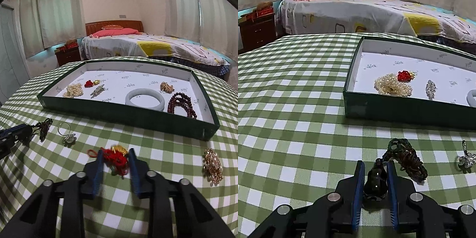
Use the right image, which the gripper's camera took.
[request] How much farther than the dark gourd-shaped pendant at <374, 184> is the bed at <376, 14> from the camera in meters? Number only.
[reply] 0.466
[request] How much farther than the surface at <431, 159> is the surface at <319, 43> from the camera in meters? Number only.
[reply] 0.219
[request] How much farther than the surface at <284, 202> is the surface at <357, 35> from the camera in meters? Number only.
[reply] 0.303
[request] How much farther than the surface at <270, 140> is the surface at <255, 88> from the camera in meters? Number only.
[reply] 0.074
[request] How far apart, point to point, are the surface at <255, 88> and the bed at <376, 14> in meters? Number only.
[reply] 0.555
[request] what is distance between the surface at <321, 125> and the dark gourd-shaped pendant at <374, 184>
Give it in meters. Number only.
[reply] 0.093
